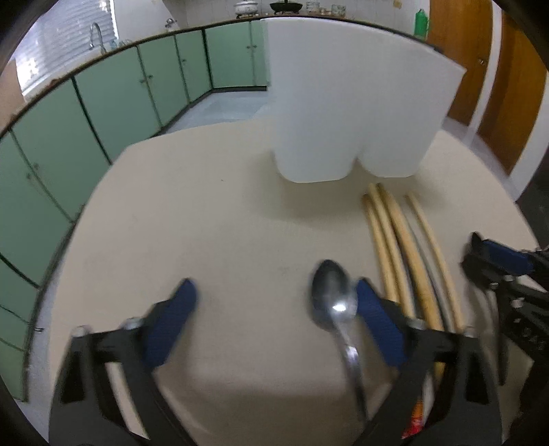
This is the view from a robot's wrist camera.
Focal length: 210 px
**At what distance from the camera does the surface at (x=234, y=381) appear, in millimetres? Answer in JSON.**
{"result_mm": 86}

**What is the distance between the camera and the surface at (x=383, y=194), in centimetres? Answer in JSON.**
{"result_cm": 15.5}

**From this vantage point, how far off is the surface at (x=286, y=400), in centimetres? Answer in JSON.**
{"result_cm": 7.9}

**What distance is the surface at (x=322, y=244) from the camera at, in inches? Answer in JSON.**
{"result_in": 5.3}

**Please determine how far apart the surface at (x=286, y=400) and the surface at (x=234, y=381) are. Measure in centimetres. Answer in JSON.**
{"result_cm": 2.9}

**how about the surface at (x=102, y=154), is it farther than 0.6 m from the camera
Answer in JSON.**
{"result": true}

